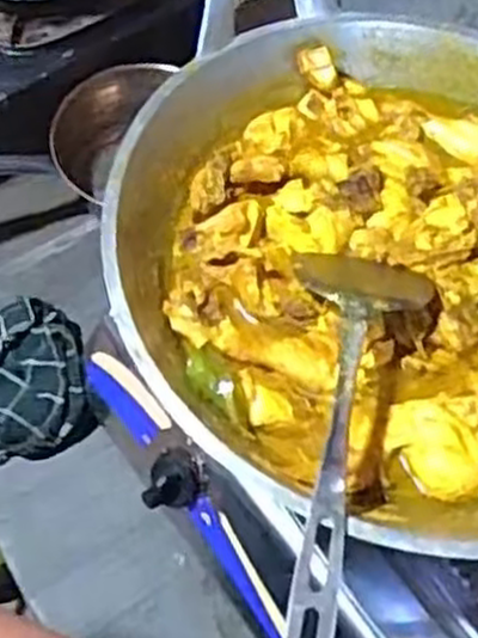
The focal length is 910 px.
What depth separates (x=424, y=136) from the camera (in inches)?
29.14

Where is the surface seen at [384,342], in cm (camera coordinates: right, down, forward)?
(9.8, 1.4, 63.4)

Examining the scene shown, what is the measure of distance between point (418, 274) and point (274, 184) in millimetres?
125

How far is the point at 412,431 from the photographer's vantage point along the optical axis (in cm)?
61.5

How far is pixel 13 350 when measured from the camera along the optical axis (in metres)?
0.82

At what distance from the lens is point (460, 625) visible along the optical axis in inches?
26.45

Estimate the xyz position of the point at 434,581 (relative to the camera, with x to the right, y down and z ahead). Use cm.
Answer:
(13.7, 18.3, 68.8)

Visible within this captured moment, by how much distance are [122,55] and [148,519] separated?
1.470 ft

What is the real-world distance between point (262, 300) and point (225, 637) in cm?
29.4

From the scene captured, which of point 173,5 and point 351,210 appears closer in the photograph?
point 351,210

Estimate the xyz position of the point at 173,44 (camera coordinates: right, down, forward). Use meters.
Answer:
(-0.065, -0.275, 0.886)

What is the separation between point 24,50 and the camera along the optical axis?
2.875 ft

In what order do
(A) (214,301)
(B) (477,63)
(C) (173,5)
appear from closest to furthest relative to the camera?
(A) (214,301), (B) (477,63), (C) (173,5)

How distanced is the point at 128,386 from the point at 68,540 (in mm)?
145

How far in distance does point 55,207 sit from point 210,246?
321mm

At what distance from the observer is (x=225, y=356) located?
614mm

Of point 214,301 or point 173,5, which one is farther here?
point 173,5

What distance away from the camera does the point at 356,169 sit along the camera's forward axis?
2.330 ft

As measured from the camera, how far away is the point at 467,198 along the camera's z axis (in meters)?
0.70

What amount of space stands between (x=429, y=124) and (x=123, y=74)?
33.5 cm

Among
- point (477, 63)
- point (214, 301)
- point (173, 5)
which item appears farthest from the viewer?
point (173, 5)

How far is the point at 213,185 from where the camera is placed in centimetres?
66.9
